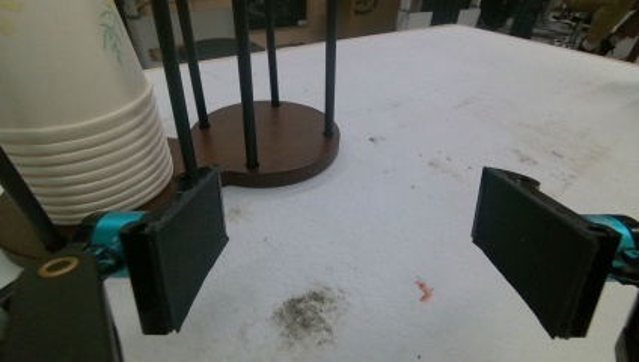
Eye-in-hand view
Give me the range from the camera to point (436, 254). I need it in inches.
6.5 in from the camera.
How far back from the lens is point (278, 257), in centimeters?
Approximately 15.9 cm.
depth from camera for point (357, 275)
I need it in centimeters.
Approximately 15.2 cm.
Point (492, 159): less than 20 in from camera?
yes
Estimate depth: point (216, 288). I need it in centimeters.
Close to 14.2 cm.
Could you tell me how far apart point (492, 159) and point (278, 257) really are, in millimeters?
180 mm
